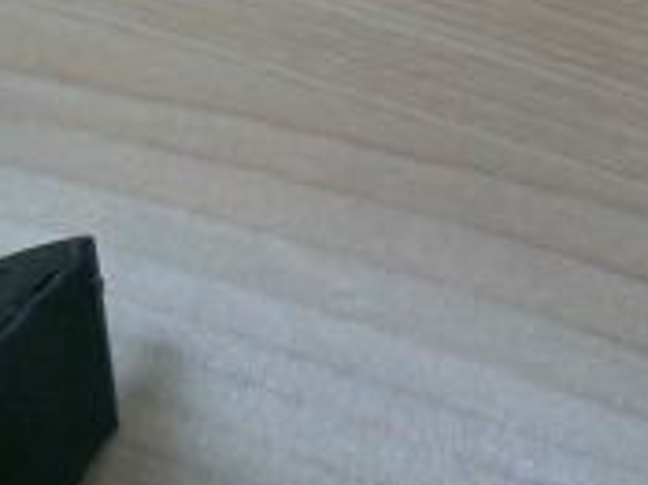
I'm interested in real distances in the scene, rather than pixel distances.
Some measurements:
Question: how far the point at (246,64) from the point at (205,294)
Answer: The direct distance between the point at (246,64) and the point at (205,294) works out to 3.6cm.

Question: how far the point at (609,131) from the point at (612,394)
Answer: The direct distance between the point at (609,131) and the point at (612,394) works out to 3.7cm.

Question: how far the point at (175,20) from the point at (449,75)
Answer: The direct distance between the point at (175,20) and the point at (449,75) works out to 4.2cm.

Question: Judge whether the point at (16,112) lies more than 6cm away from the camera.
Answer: yes

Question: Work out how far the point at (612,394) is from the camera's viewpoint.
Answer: As far as I can tell, the point at (612,394) is 9.2cm from the camera.

